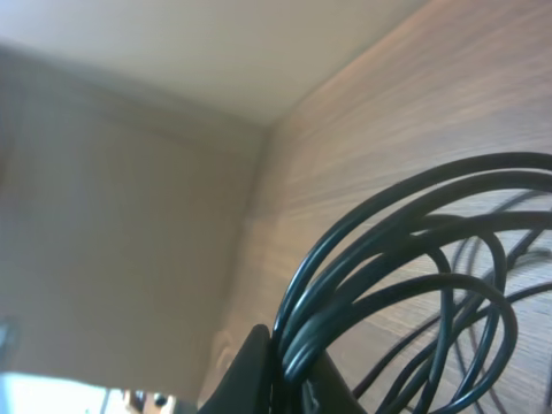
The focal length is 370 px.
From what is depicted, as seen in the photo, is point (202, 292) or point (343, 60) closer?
point (343, 60)

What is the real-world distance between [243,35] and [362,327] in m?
0.516

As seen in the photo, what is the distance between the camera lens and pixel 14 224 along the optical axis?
91.9 centimetres

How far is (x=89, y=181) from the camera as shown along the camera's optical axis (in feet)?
3.163

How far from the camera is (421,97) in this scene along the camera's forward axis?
1.337ft

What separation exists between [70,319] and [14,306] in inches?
5.12

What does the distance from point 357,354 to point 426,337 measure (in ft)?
0.347

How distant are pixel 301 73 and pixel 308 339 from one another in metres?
0.708

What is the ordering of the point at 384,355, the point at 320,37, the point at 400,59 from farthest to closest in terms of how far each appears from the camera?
1. the point at 320,37
2. the point at 400,59
3. the point at 384,355

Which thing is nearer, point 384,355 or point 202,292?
point 384,355

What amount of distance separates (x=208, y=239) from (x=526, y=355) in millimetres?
871

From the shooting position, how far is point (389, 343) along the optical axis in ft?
1.151

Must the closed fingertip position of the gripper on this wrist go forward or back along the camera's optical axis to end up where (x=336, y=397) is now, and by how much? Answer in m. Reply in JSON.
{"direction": "back", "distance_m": 0.036}

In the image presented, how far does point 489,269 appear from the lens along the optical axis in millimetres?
268

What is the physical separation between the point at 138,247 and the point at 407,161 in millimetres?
789

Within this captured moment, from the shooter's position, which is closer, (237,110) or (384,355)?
(384,355)

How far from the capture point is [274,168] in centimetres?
89.3

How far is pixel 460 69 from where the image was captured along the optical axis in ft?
1.171

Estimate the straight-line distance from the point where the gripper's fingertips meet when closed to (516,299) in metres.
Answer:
0.219

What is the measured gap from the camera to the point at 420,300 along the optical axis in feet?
1.075

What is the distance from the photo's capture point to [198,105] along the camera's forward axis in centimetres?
103.9

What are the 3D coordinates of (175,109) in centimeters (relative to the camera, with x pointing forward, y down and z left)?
(101.7, -26.3, 27.1)

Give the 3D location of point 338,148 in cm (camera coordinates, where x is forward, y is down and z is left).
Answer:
(57.8, -9.0, -9.8)

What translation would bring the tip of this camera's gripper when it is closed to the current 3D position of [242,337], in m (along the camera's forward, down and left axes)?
(0.695, 0.241, 0.073)

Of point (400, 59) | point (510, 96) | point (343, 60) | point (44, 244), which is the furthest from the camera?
point (44, 244)

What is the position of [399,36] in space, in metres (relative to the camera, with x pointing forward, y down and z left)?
(0.489, -0.227, -0.165)

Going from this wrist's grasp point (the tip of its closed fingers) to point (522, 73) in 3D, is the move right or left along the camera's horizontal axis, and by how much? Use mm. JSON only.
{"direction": "right", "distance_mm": 192}
